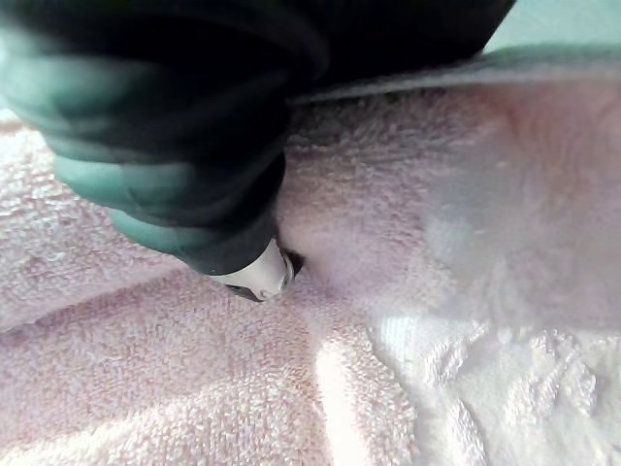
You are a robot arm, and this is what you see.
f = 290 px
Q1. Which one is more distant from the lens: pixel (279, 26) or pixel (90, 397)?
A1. As for pixel (279, 26) and pixel (90, 397), the farther away is pixel (90, 397).

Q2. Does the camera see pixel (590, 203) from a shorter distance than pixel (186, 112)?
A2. no

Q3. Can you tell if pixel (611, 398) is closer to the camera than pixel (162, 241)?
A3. no

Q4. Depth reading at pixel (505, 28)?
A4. Pixel (505, 28) appears at a camera distance of 88 millimeters.

